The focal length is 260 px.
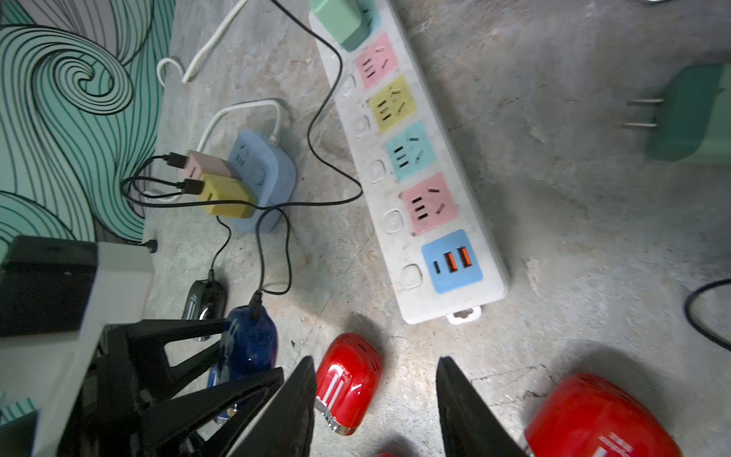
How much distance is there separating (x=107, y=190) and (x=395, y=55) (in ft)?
1.984

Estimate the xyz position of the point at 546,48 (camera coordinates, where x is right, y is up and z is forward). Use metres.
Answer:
(0.126, 0.119, 0.185)

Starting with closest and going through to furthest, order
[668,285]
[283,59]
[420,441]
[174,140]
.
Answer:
1. [668,285]
2. [420,441]
3. [283,59]
4. [174,140]

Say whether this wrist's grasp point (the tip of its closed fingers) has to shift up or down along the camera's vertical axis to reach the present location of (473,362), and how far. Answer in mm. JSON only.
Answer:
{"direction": "down", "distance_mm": 46}

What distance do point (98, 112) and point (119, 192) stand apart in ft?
0.447

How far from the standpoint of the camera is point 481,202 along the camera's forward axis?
0.200m

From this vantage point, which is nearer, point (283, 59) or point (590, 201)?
point (590, 201)

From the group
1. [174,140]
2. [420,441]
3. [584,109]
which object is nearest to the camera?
[584,109]

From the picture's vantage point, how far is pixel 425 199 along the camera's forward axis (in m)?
0.191

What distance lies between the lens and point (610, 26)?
6.63 inches

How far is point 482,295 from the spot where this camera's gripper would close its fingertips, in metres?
0.103

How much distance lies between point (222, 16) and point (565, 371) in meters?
0.594

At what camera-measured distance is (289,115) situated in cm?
31.0

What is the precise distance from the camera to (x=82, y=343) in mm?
113

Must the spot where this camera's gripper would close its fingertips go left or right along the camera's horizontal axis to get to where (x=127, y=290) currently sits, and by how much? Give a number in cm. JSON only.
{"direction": "left", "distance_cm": 11.6}

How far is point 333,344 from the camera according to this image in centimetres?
23.0

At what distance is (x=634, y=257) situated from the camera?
0.510ft

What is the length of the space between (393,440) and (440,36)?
330 millimetres

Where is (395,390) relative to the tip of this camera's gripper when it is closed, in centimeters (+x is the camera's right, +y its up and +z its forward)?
(2.0, -8.3, 12.8)

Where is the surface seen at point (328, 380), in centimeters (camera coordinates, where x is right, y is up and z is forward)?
(-3.7, -12.5, 22.3)

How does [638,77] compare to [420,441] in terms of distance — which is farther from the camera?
[420,441]

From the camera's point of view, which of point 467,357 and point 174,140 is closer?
point 467,357

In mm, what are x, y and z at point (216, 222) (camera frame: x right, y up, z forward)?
(-227, 5, 374)

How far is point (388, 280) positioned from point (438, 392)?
0.464 feet

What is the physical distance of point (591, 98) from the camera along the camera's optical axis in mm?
171

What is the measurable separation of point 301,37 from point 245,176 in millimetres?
171

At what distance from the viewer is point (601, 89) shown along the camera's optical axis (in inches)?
6.63
